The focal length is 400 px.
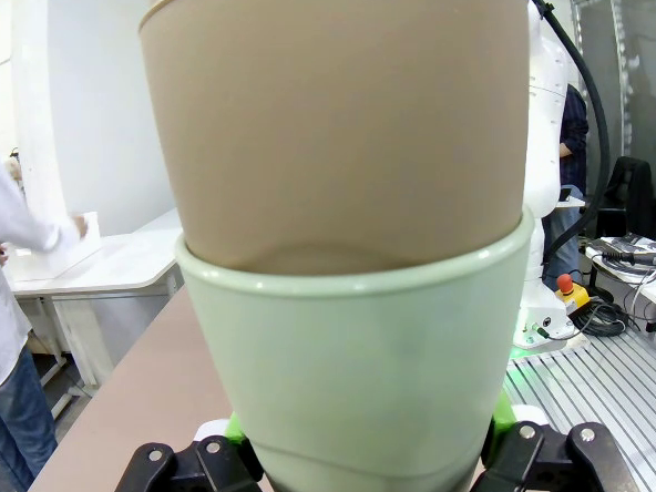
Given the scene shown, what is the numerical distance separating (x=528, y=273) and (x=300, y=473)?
31.23 inches

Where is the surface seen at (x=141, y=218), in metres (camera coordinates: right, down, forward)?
(-1.184, -0.179, 2.362)

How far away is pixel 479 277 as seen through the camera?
6.5cm

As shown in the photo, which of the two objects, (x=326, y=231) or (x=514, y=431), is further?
(x=514, y=431)

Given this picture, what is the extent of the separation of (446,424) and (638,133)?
3534 millimetres

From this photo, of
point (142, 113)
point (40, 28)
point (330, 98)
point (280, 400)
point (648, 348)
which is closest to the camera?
point (330, 98)

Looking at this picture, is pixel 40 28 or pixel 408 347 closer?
pixel 408 347

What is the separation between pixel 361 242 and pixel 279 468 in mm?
63

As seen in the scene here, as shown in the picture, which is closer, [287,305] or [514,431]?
[287,305]

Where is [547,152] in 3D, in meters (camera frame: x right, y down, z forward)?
(0.390, -0.169, 0.627)

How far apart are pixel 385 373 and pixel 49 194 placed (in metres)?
2.065

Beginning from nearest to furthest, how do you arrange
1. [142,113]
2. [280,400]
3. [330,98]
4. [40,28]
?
1. [330,98]
2. [280,400]
3. [40,28]
4. [142,113]

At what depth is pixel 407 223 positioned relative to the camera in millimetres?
61

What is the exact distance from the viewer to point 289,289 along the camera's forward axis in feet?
0.208

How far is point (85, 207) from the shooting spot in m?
1.795

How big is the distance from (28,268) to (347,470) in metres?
1.566

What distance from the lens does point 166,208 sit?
2.730m

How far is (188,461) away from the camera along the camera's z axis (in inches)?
3.55

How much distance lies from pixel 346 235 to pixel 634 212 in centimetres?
271.3

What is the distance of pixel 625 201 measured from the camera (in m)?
2.031

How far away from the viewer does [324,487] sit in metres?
0.083

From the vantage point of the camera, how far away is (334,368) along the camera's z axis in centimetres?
6.8

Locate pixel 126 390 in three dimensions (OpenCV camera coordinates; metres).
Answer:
(-0.311, 0.221, 0.538)
